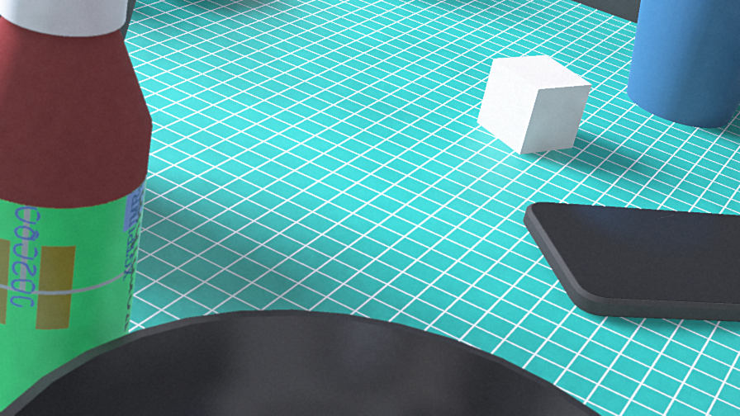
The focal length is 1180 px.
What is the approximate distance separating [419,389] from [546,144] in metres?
0.264

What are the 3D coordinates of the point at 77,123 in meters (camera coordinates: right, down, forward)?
(-0.069, -0.020, 0.277)

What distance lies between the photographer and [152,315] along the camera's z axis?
38.7 cm

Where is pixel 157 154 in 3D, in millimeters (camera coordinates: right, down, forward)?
(-87, -22, 484)

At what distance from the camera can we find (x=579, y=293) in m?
0.440

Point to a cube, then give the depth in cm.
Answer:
(533, 103), 54.2 cm

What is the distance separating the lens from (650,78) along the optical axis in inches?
24.66

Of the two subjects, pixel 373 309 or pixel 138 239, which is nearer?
pixel 138 239

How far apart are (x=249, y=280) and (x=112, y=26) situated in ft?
0.510

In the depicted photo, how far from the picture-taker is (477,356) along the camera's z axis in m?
0.316

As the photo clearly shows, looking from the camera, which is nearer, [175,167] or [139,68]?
[175,167]

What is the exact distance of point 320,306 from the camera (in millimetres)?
411

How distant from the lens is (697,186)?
56.3 cm

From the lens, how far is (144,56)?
568 millimetres

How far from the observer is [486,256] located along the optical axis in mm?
465

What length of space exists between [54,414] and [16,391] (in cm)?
4.0

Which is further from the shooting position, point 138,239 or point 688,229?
point 688,229
